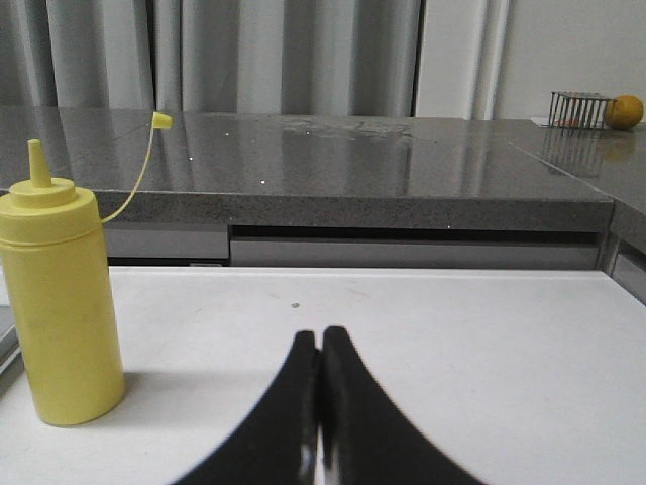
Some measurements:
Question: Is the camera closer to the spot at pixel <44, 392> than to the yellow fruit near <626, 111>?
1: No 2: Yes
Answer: 2

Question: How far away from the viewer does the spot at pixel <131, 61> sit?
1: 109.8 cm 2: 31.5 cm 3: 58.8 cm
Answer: 1

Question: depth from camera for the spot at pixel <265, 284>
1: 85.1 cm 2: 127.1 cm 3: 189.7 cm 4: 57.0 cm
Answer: 4

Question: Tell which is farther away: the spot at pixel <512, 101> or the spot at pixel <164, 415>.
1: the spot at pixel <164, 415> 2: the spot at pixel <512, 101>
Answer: 2

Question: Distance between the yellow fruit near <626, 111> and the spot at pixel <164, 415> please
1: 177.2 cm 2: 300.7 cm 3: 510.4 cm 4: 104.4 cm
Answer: 4

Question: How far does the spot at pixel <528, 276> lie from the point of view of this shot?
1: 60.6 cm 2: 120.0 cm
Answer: 1

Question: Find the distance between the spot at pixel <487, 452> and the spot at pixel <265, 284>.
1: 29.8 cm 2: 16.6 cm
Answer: 1

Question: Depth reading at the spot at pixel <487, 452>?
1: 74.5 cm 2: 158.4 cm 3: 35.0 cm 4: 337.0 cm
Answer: 3

